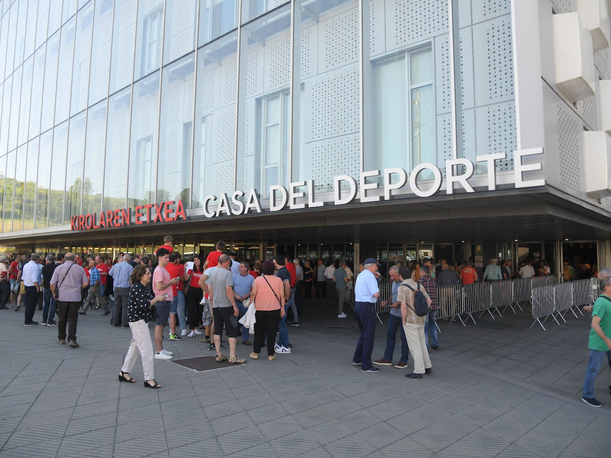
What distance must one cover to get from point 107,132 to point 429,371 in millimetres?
17741

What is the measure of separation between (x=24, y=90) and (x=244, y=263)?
28.0 meters

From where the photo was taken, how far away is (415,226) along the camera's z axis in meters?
12.5

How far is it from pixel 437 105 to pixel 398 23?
2.47 meters

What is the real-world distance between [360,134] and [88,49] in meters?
17.8

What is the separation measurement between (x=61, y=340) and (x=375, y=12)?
1026 centimetres

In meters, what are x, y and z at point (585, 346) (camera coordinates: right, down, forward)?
(5.99, 2.50, 8.87)

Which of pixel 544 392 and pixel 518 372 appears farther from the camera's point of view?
pixel 518 372

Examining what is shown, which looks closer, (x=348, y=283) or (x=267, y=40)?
(x=267, y=40)

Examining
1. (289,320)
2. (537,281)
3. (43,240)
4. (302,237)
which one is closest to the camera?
(289,320)

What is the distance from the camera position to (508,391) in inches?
228

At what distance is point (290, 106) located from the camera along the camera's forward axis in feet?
38.6

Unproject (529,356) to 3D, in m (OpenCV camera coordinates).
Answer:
(4.29, 2.44, 7.96)

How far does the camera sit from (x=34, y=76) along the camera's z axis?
26.6m

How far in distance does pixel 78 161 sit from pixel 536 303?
20741 millimetres

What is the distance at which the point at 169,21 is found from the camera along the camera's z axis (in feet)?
53.6

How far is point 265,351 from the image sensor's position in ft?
26.7

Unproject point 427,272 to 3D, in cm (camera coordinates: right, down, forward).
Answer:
(261, 94, 893)

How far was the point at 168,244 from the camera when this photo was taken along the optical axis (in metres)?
9.18

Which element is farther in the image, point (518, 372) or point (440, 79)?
point (440, 79)

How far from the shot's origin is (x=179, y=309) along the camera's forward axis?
940 cm

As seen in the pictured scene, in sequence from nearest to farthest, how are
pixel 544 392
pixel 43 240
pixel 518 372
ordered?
pixel 544 392, pixel 518 372, pixel 43 240

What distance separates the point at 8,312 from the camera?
46.3 ft
